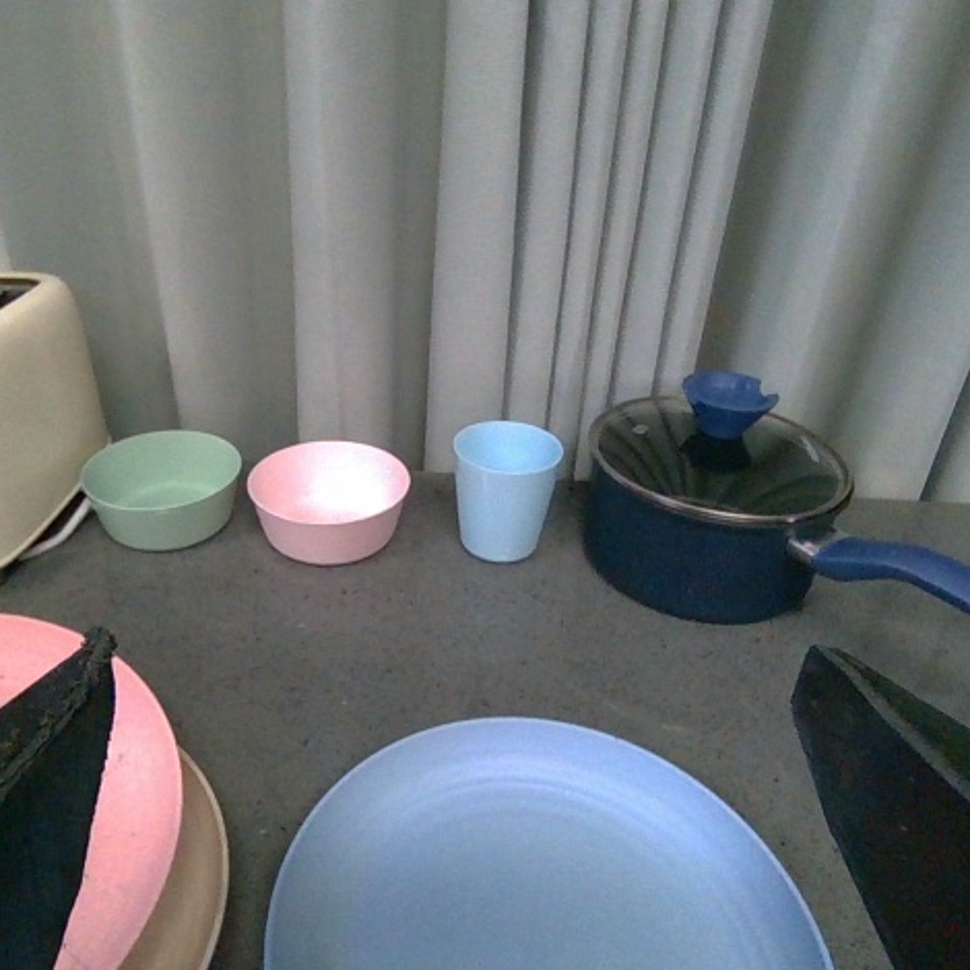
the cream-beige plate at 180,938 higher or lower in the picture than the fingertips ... Lower
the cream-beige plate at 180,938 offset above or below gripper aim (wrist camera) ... 0.25 m down
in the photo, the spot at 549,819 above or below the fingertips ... Below
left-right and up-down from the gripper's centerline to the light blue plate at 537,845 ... 0.07 m right, then 0.27 m down
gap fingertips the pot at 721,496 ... 0.45 m
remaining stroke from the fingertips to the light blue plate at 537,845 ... 0.17 m
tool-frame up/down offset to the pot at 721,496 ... 0.19 m down
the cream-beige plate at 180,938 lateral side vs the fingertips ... Left
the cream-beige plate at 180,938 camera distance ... 0.32 m
